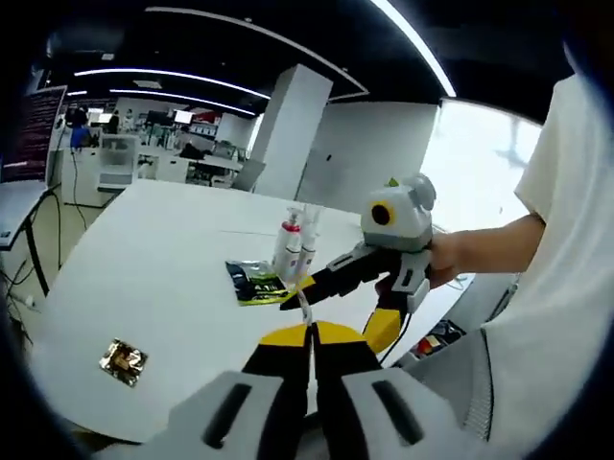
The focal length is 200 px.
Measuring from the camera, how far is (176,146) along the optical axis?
2412mm

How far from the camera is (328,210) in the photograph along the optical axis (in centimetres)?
151.9

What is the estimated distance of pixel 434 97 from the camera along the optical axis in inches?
81.77

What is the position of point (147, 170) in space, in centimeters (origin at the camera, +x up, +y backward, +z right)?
(62.8, -153.4, -170.7)

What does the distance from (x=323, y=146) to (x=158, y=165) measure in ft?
9.66

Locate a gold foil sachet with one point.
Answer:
[122, 359]

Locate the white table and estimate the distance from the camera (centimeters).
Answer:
(144,278), 29.0 centimeters

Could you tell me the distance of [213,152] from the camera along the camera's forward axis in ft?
11.33

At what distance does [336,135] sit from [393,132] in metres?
1.21

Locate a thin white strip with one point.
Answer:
[304, 309]

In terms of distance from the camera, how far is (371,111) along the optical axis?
293.5 centimetres

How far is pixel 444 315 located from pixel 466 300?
1644 mm

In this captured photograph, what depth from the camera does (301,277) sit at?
0.51m

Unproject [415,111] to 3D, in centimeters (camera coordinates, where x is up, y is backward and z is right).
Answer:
(176.4, -233.3, 156.6)

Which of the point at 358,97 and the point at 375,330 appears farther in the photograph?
the point at 358,97

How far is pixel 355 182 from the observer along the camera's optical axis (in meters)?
3.12

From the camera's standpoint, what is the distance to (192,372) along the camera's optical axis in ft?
0.60

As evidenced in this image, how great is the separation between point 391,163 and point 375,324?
9.636 ft

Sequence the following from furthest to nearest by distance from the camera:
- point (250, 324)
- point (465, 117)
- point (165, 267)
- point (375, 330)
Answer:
point (465, 117) > point (165, 267) > point (250, 324) > point (375, 330)

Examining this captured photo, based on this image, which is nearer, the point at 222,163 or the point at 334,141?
the point at 222,163
